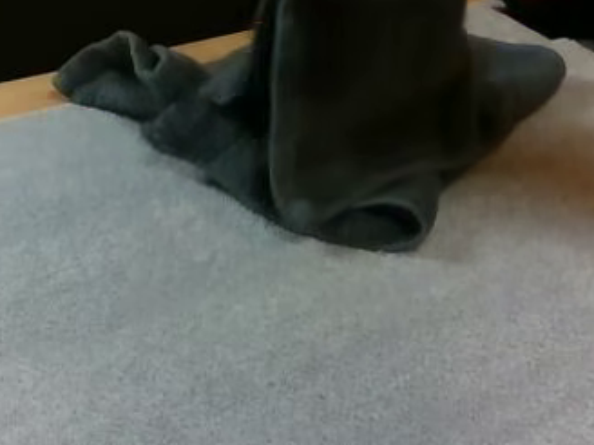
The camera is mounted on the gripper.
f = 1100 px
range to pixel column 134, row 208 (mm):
684
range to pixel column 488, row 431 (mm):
532
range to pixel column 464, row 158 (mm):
723
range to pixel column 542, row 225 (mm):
692
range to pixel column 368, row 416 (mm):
537
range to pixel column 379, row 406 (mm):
544
